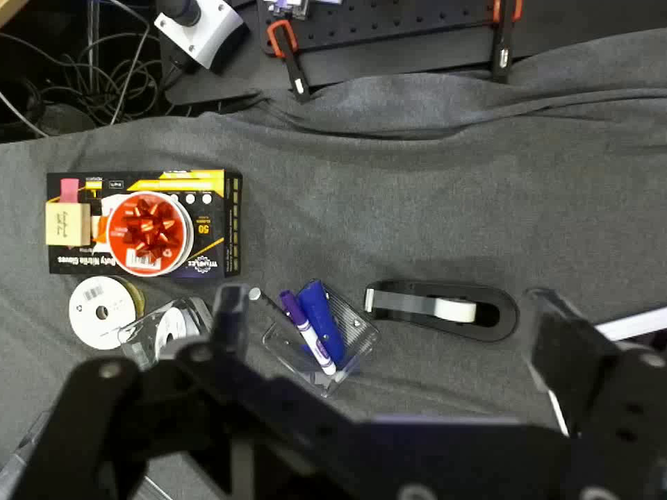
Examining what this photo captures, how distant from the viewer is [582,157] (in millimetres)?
600

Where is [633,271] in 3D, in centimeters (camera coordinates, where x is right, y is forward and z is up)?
(33.7, 60.3, -2.5)

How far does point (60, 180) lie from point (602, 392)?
66.5 cm

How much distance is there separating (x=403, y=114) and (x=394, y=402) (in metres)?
0.351

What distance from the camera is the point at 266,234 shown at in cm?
65.1

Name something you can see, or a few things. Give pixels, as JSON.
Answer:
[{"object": "clear container", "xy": [360, 325]}]

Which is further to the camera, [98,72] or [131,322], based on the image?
[98,72]

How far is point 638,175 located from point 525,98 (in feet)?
0.492

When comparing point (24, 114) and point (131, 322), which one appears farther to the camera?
point (24, 114)

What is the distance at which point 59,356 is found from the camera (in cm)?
69.3

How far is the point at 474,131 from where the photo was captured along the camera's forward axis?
0.602 meters

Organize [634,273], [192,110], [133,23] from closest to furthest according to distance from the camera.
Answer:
[634,273], [192,110], [133,23]

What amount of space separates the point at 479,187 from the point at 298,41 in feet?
0.915

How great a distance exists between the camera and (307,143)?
0.633 meters

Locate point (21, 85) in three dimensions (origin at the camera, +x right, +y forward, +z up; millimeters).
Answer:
(-912, 1427, 481)

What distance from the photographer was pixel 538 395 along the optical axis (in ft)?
2.035

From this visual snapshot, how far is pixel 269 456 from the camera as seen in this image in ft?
0.310

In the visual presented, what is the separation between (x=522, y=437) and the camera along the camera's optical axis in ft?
0.314
